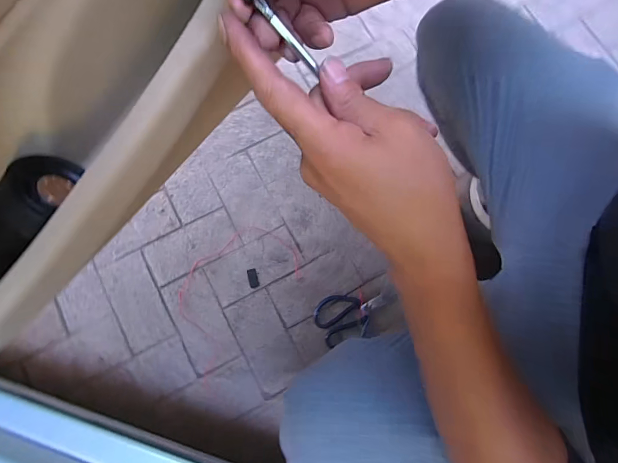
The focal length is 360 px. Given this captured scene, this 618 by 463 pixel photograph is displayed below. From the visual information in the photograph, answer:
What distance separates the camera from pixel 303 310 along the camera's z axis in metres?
0.76

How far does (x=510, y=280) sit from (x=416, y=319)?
0.22 meters

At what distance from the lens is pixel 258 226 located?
788mm

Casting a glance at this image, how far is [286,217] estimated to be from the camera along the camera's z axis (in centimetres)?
79.0

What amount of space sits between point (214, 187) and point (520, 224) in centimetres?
61.4

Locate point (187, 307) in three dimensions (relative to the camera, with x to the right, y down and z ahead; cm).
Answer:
(-25.6, 15.9, 75.9)

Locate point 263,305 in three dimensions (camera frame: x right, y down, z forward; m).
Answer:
(-0.095, 0.156, 0.762)

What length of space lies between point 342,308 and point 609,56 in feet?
3.15

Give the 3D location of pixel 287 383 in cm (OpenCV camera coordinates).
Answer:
(-4.3, 30.8, 73.1)

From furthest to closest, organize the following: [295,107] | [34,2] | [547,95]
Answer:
[547,95]
[34,2]
[295,107]

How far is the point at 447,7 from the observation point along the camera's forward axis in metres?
0.48

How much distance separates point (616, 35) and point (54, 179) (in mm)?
1285

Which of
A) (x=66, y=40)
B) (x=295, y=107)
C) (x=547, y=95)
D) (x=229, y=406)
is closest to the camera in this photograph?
(x=295, y=107)

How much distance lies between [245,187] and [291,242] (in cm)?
16.2

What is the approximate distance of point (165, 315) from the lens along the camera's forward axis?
2.499ft

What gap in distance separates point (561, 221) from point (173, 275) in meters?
0.69

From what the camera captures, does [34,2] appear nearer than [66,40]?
Yes

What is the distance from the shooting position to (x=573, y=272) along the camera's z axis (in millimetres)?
375

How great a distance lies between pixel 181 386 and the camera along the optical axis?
0.73m

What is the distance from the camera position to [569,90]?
1.470 ft

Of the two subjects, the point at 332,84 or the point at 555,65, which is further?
the point at 555,65

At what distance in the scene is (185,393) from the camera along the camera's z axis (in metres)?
0.73
